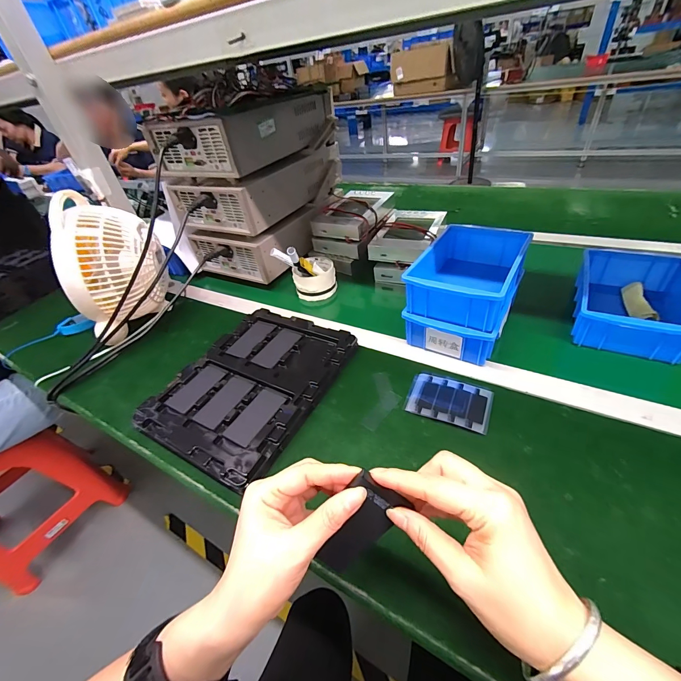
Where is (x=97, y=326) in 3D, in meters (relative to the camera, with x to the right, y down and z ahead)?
(-0.444, -0.027, 0.603)

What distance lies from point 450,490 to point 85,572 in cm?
144.1

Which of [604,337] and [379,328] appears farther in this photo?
[379,328]

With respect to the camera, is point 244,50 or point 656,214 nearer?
point 244,50

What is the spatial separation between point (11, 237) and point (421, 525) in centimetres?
154.6

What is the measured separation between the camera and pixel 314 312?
702 millimetres

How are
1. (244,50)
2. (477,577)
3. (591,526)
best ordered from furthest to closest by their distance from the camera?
(244,50), (591,526), (477,577)

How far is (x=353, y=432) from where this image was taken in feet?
1.399

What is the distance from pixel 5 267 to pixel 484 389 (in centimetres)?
113.2

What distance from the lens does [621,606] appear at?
0.270 metres

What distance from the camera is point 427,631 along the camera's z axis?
274mm

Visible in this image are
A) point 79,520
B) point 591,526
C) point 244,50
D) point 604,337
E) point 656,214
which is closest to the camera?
point 591,526

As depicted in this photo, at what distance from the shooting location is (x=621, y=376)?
53.6cm

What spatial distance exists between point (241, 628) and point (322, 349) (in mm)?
355

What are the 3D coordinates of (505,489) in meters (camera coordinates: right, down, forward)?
(0.105, 0.095, 0.210)

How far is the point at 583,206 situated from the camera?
0.868m

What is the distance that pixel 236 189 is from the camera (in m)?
0.616

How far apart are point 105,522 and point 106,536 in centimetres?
4.7

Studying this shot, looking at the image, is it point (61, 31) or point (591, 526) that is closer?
point (591, 526)

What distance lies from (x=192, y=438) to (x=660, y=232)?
3.465 feet

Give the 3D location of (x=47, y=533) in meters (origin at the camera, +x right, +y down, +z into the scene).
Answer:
(-0.898, 0.592, 1.010)

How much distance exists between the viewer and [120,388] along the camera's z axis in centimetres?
54.2

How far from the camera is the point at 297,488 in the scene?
0.238 m
